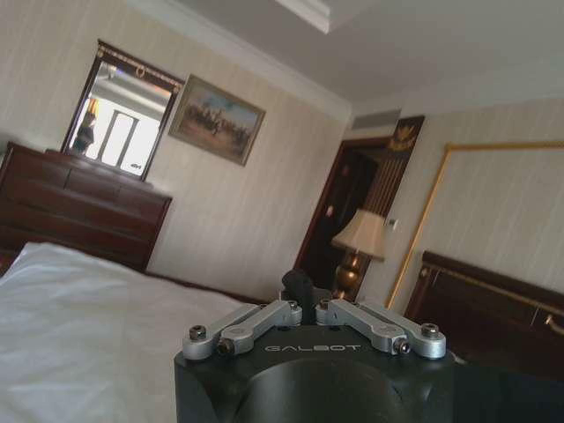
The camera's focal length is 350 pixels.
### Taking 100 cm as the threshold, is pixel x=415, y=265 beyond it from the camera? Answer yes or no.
Yes.

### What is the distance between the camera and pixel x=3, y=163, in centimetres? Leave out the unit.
238.8

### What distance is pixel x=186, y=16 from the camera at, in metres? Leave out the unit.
3.118

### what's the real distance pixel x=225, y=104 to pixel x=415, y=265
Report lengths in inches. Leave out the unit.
89.2

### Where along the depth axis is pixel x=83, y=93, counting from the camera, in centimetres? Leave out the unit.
287.1

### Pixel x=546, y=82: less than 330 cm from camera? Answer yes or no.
Yes.

